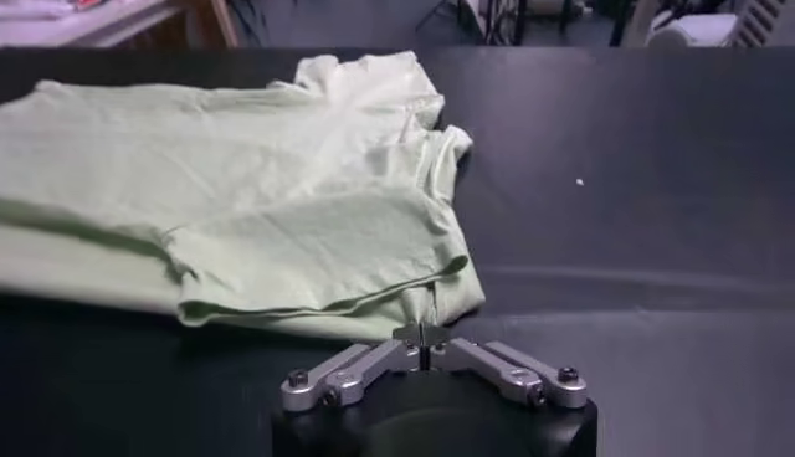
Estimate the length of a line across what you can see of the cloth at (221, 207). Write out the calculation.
True size ~ 36.0 cm
Opposite edges: (9, 224), (453, 189)
Apparent size = sqrt((453 - 9)**2 + (224 - 189)**2) = 445 px
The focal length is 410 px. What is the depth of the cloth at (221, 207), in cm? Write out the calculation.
Distance from the camera = focal length * true size / apparent size = 410 * 36.0 / 445 = 33.2 cm
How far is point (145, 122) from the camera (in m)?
0.438
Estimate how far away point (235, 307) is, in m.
0.241
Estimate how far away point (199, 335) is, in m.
0.250
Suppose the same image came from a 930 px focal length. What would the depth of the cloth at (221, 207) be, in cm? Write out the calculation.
Distance from the camera = focal length * true size / apparent size = 930 * 36.0 / 445 = 75.2 cm
